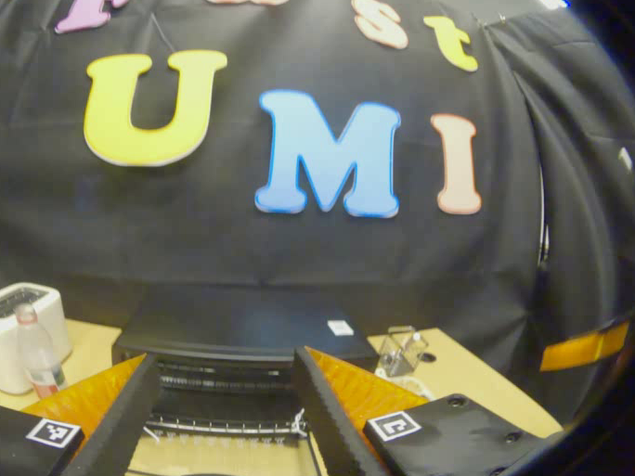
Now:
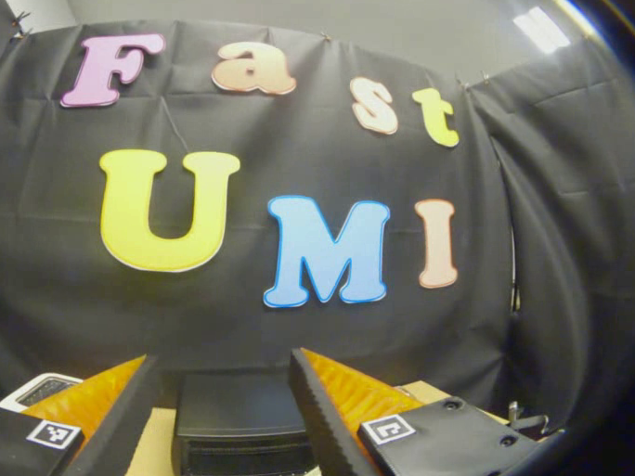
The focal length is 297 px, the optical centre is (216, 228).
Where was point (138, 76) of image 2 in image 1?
[130, 0]
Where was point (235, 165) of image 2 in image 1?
[222, 61]
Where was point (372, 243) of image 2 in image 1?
[381, 149]
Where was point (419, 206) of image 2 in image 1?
[435, 119]
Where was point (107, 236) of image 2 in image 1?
[89, 133]
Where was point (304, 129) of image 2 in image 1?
[301, 35]
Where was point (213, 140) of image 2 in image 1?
[202, 44]
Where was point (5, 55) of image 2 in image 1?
[4, 4]
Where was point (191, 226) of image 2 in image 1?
[173, 118]
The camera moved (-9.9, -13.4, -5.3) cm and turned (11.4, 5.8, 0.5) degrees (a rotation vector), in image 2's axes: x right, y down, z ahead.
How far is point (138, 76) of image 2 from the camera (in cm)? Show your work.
In image 1: (130, 0)
Lens distortion: too large to triangulate
Estimated depth ≈ 77.1 cm
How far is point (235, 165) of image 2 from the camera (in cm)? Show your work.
In image 1: (222, 61)
Lens distortion: too large to triangulate
Estimated depth ≈ 74.3 cm
